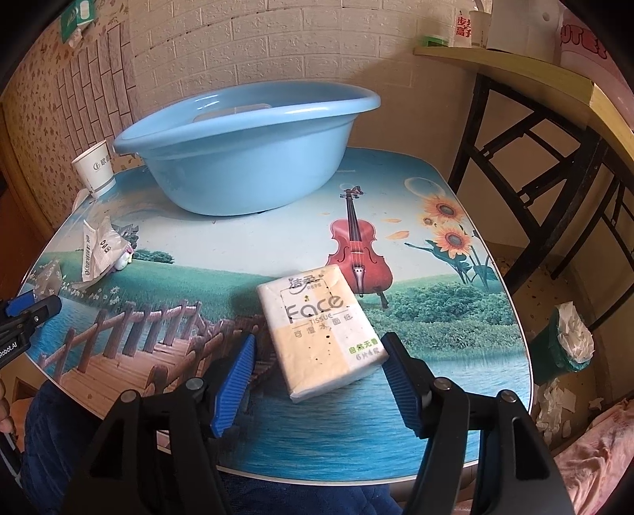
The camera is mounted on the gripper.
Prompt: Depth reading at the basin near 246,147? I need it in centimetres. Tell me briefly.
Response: In camera coordinates, the basin near 246,147 has a depth of 12.9 cm.

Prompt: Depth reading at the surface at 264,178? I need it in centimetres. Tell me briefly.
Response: From the lens, the surface at 264,178 is about 16.0 cm away.

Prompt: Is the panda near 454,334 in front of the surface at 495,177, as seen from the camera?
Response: There isn't a panda in this view.

